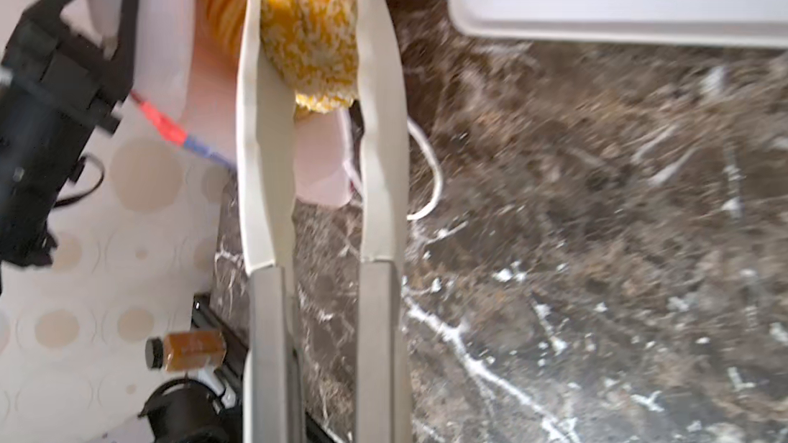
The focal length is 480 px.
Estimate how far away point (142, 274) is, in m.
0.76
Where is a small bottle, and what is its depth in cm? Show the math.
Position in the image: (195, 349)
Edges: (146, 355), (224, 346)
Apparent size = √((224 - 146)² + (355 - 346)²) = 79 px
Physical size ≈ 10.8 cm
Distance = focal length × physical size / apparent size = 480 × 10.8 / 79 = 65.6 cm
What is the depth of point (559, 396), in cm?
30.8
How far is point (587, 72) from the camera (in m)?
0.29
